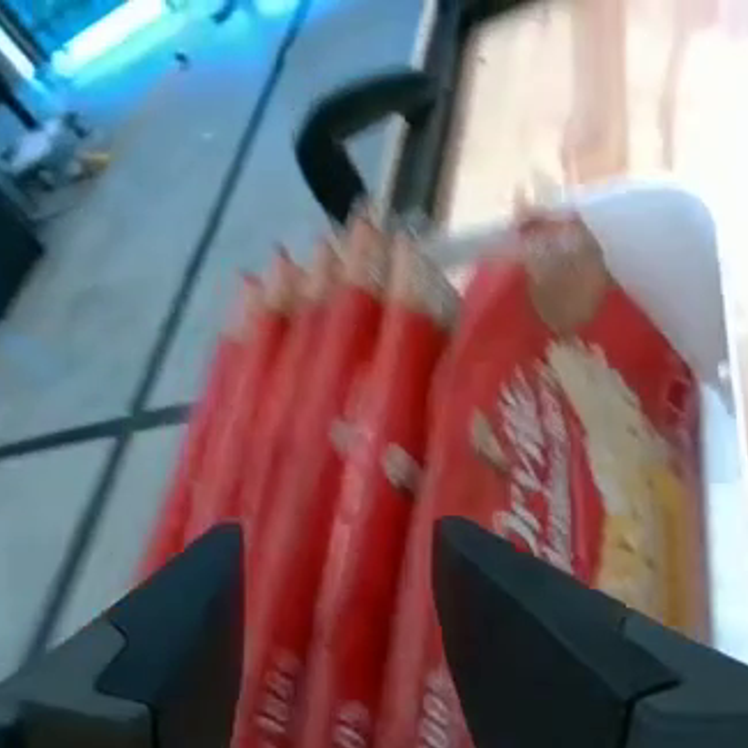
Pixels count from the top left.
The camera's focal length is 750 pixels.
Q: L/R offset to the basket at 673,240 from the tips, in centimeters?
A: Estimate: 9.9 cm right.
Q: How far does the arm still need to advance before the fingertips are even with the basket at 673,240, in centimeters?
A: The basket at 673,240 is 10.8 cm ahead.
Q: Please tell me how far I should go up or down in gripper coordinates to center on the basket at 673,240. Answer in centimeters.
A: The gripper should go 3.3 cm up.
